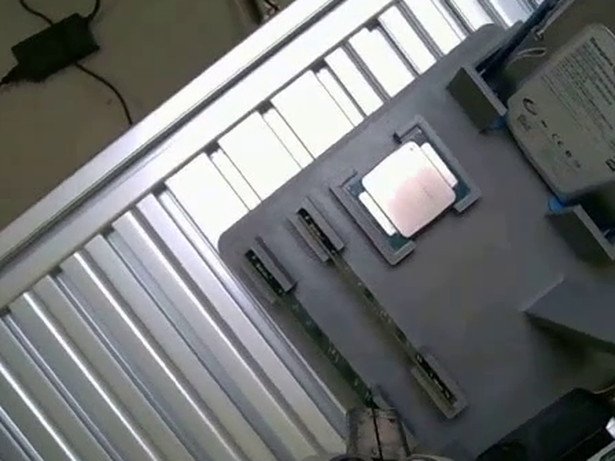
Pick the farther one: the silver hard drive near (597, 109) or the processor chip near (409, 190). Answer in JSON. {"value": "processor chip"}
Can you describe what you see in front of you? A grey plate with raised holders sits on a shiny, grooved metal surface. It holds a square processor chip, long thin memory sticks and a silver drive with a printed label. A black box with a cable lies off to the side, beyond the metal surface.
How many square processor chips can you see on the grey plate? Just one.
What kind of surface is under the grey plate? The grey plate is on a ridged, silvery metal surface with long parallel grooves.
